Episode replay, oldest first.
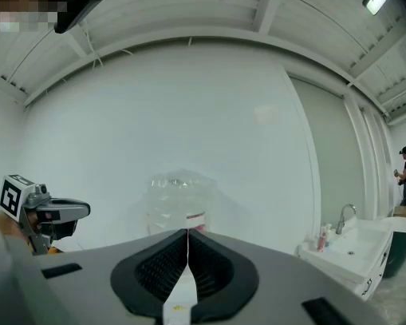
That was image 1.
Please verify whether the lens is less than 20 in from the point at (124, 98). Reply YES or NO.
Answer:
NO
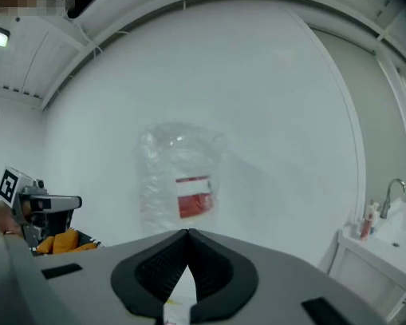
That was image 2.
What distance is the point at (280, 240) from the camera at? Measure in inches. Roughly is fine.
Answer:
about 17 in
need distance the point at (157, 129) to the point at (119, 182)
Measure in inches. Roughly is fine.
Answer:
about 18 in
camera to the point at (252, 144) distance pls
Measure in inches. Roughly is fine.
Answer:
about 20 in
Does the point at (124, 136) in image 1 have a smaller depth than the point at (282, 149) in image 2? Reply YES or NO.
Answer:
NO
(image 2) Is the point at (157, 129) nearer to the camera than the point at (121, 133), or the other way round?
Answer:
the point at (157, 129)
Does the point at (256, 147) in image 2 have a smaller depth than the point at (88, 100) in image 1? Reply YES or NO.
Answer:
YES
